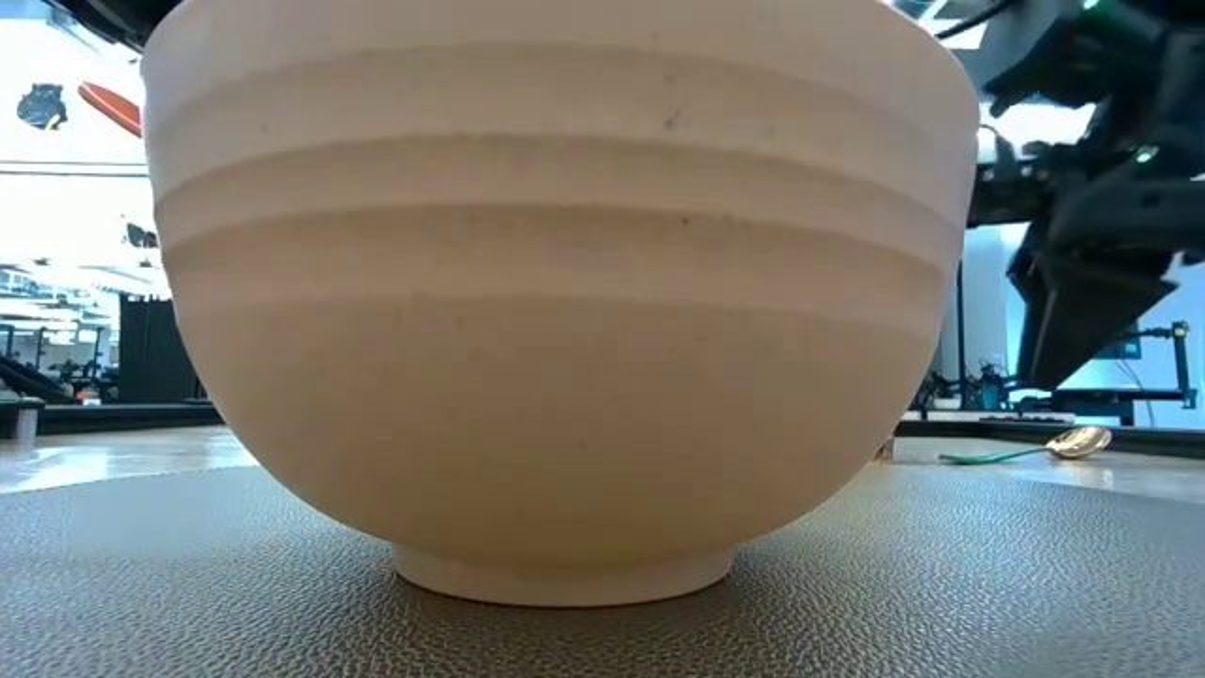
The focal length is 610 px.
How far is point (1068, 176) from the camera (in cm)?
34.5
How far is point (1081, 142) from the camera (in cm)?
34.7
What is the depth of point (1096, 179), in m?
0.34
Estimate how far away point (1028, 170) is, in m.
0.36
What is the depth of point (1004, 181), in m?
0.35
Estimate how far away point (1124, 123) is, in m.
0.34
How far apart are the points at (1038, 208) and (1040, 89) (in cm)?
6.6
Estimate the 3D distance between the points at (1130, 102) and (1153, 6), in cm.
4.7
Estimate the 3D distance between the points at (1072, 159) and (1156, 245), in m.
0.09
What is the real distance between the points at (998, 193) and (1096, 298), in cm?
7.6
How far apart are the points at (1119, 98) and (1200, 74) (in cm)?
3.3
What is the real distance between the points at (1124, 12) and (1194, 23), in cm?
6.5
